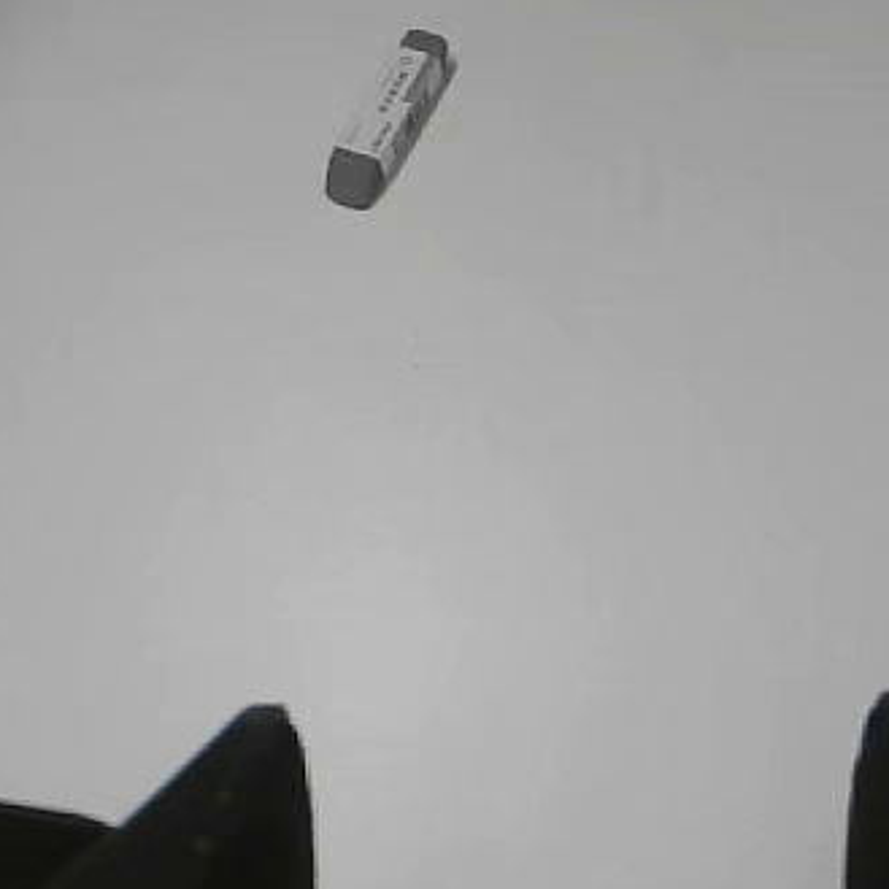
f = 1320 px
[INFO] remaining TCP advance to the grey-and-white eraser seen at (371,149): 32 centimetres
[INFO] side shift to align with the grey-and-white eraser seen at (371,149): 6 centimetres to the left
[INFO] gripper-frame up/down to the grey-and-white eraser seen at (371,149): 1 centimetre up
